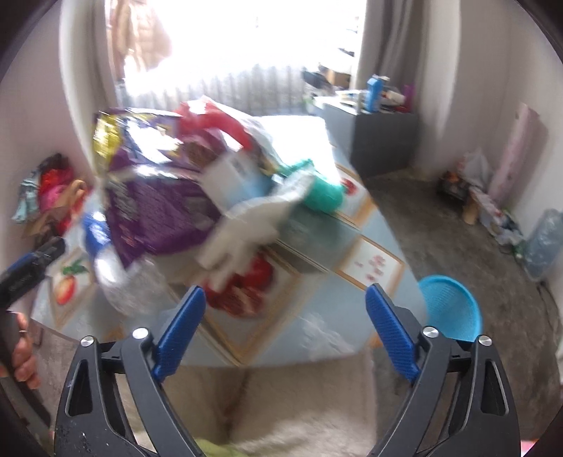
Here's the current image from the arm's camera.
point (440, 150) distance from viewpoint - 105 centimetres
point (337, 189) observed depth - 27 centimetres
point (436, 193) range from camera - 112 centimetres
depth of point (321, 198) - 26 centimetres
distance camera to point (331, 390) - 19 centimetres
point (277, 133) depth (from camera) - 53 centimetres
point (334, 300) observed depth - 23 centimetres
